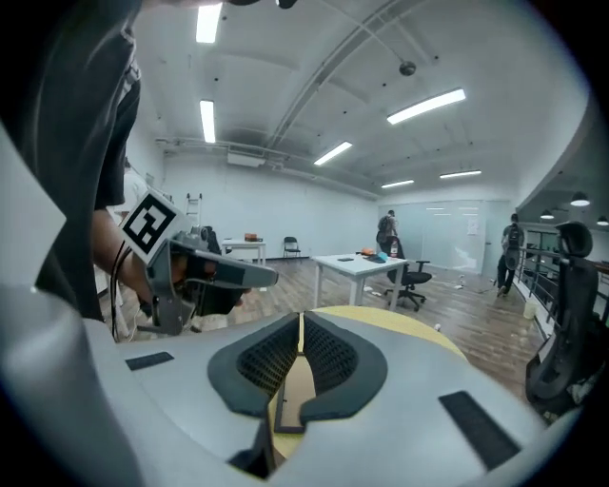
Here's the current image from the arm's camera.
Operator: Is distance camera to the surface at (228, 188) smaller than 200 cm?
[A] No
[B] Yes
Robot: A
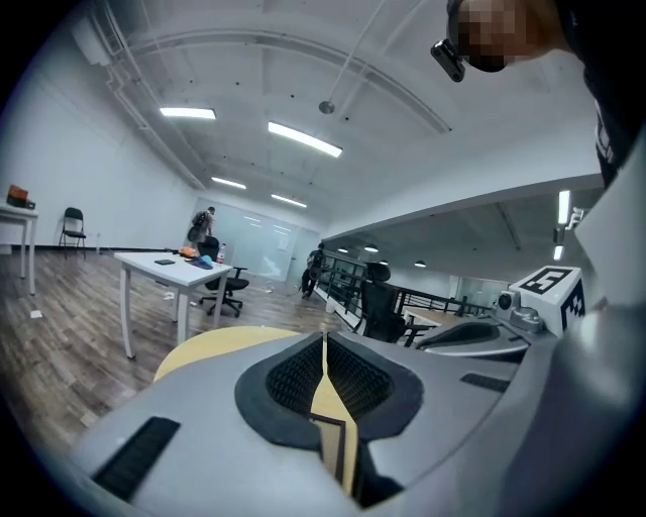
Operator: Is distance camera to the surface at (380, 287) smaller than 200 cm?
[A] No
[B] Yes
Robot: B
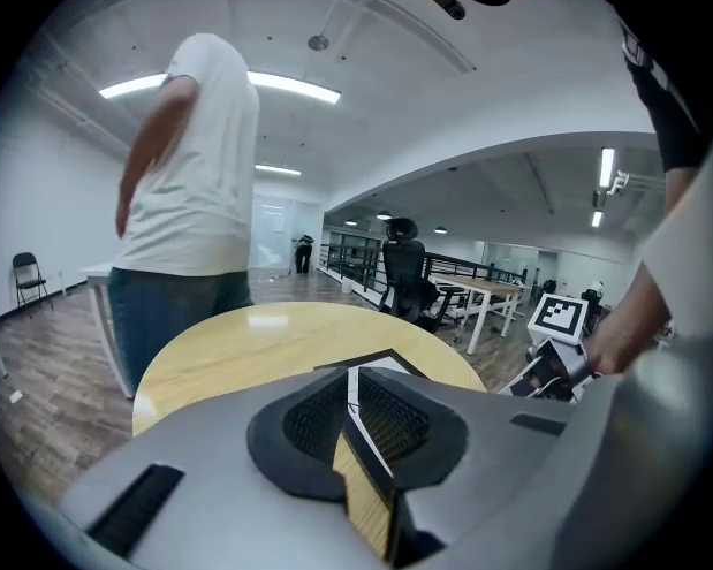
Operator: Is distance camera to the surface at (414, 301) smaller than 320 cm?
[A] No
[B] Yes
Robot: B
